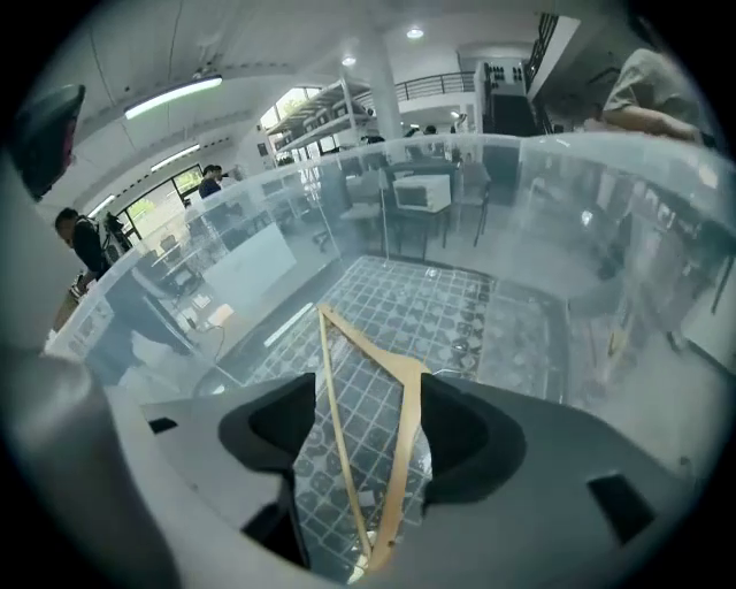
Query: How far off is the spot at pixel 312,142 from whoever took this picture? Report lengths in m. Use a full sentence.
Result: Measured from the camera, the spot at pixel 312,142 is 2.4 m away.
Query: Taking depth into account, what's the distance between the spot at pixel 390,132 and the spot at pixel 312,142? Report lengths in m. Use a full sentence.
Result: From the spot at pixel 390,132 to the spot at pixel 312,142 it is 1.5 m.
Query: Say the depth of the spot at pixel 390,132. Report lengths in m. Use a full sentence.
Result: Seen from the camera, the spot at pixel 390,132 lies at a depth of 1.7 m.
